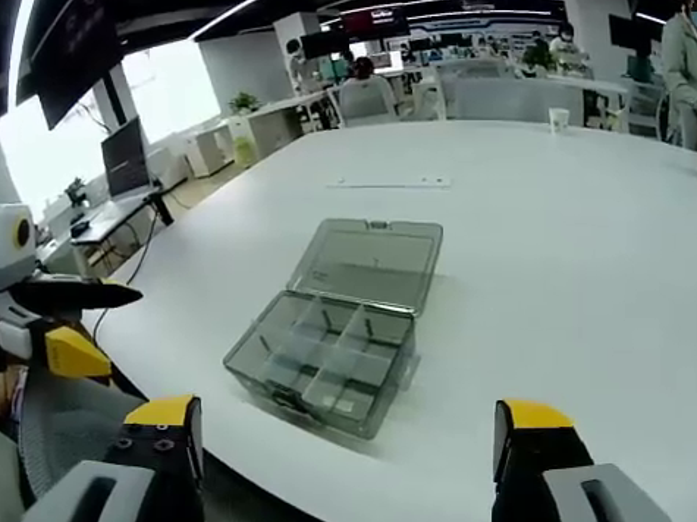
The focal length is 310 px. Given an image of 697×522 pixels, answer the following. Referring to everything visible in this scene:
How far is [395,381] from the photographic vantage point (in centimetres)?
25.6

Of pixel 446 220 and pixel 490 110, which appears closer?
pixel 446 220

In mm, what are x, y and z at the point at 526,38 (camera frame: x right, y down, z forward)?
(2876, -3553, 3376)

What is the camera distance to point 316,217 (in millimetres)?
607

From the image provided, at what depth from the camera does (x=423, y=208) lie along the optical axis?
539 millimetres

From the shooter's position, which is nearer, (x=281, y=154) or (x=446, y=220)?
(x=446, y=220)

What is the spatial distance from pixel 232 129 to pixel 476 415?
4418mm

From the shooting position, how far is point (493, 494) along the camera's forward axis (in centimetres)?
16.7

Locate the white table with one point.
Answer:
(609,304)

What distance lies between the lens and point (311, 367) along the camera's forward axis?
1.032 ft

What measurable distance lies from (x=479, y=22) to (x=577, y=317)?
613.3 cm

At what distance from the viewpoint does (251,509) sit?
19.9cm

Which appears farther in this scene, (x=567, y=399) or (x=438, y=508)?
(x=567, y=399)

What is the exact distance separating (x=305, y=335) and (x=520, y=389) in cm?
22.1

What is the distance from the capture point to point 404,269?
338 millimetres

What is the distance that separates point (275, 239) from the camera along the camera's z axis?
0.570 meters

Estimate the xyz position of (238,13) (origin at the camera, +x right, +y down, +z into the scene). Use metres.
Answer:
(-1.918, -4.461, 3.970)

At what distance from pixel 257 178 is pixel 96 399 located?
84.7 centimetres

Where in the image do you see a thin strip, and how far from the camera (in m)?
(389,181), 0.674 m
